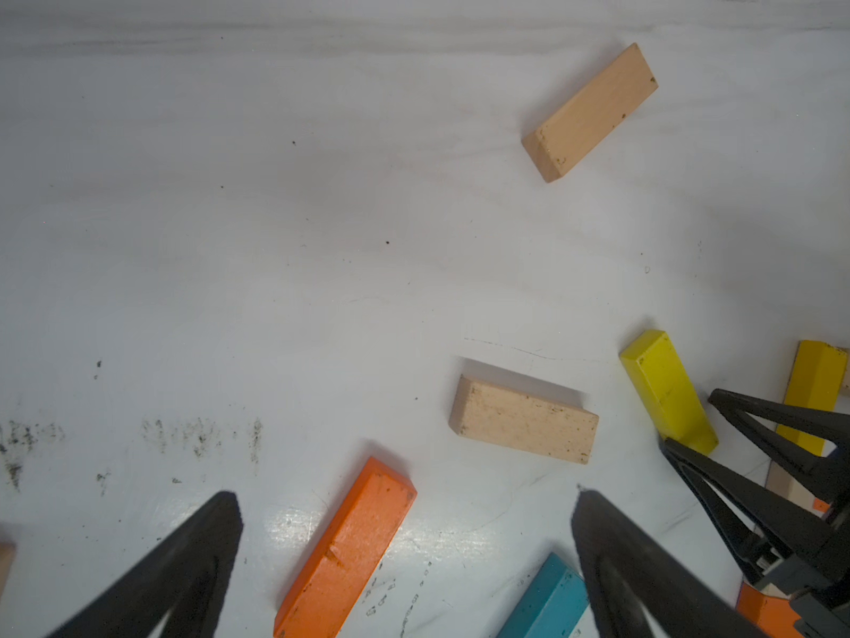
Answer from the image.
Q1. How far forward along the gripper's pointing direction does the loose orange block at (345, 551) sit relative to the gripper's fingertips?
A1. It's 47 mm.

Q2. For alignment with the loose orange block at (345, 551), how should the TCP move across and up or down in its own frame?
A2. Move the gripper 32 mm to the left and 94 mm down.

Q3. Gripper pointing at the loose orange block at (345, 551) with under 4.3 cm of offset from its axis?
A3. no

